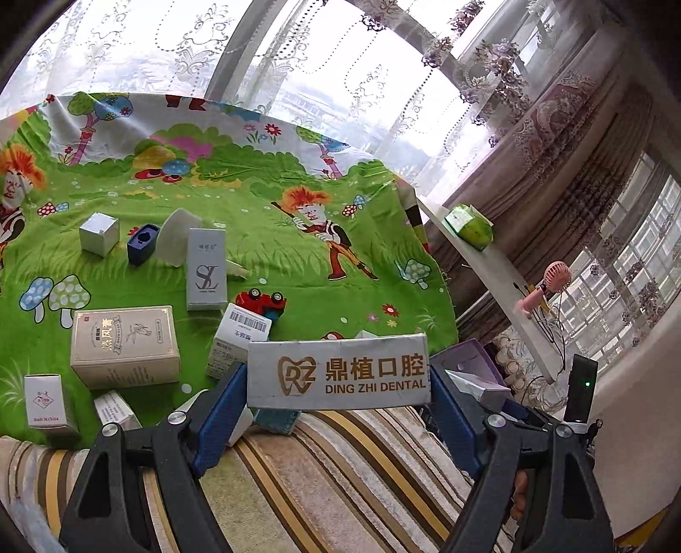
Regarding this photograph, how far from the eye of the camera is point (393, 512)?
0.127 metres

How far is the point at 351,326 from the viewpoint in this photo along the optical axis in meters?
0.364

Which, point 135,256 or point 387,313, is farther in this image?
point 387,313

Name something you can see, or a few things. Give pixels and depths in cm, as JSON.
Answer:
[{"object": "white dental box", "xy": [339, 372], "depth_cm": 10.1}, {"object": "red toy car", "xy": [260, 301], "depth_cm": 27.4}, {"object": "green cartoon cloth", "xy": [298, 255], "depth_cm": 41.4}, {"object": "striped cushion", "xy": [319, 477], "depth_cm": 14.4}]

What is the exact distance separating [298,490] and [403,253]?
484mm

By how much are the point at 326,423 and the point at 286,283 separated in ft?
0.689

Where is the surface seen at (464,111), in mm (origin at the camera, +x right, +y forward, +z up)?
(403, 603, 576)

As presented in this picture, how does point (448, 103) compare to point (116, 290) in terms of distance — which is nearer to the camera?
point (116, 290)

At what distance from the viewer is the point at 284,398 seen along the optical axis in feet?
0.324

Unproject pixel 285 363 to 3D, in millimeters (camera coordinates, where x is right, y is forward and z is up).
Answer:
(-20, 104, -28)

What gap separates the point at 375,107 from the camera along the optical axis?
62.1cm

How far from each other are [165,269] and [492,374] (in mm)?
625

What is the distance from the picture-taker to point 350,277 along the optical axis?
44.5 centimetres

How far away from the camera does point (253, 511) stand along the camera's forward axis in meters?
0.107

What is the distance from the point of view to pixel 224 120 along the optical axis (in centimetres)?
45.8

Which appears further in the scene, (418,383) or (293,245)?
(293,245)

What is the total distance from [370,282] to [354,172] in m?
0.297

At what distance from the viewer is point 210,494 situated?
109mm
